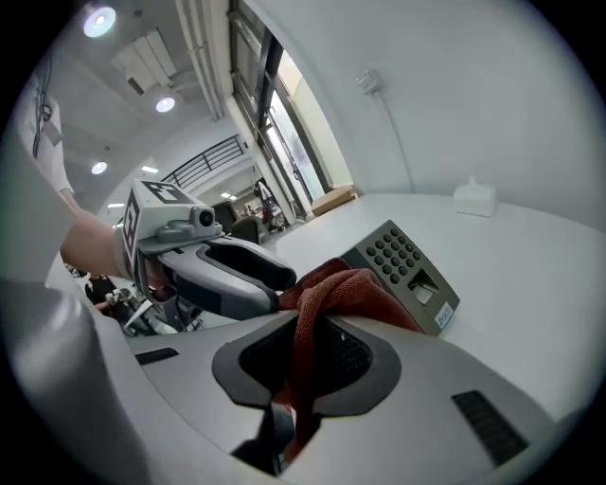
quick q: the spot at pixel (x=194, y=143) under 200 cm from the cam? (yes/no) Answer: no
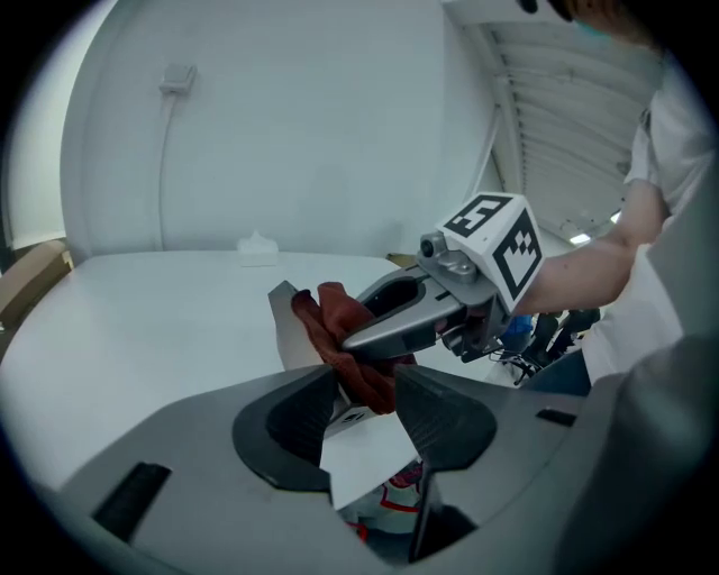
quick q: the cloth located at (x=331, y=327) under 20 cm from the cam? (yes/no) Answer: yes
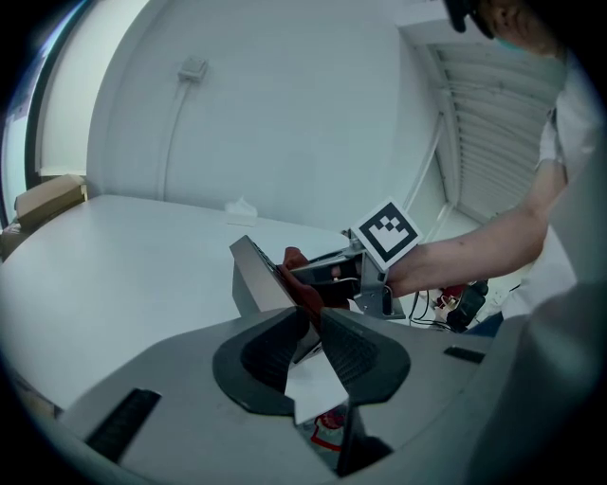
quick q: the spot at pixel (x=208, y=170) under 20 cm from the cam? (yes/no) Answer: no
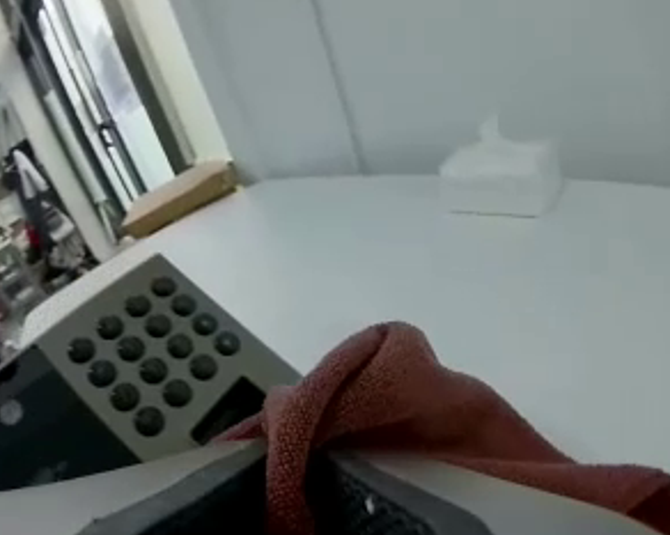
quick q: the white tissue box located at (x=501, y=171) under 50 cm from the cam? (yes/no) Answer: yes
